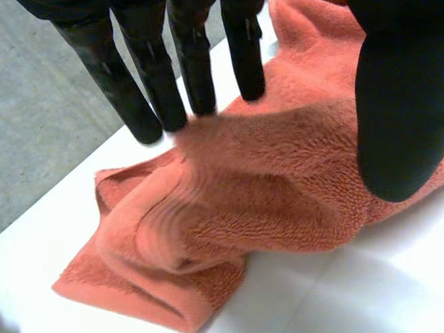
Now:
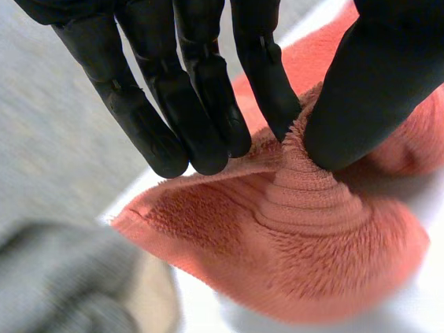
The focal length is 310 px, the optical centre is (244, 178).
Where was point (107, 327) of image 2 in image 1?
out of view
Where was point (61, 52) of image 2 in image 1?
out of view
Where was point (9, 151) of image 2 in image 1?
out of view
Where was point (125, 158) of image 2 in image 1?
[4, 192]
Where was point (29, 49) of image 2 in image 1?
out of view
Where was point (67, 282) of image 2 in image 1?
out of view
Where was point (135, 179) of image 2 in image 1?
[17, 215]
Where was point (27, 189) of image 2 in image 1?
out of view
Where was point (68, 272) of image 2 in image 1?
out of view
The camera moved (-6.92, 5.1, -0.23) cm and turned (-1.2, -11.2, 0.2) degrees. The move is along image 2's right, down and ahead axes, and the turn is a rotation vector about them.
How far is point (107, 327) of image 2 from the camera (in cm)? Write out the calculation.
Same point in image 1: out of view, so can't triangulate
Estimated depth ~ 19.5 cm
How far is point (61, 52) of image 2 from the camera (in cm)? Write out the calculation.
Same point in image 1: out of view, so can't triangulate
Estimated depth ~ 49.9 cm
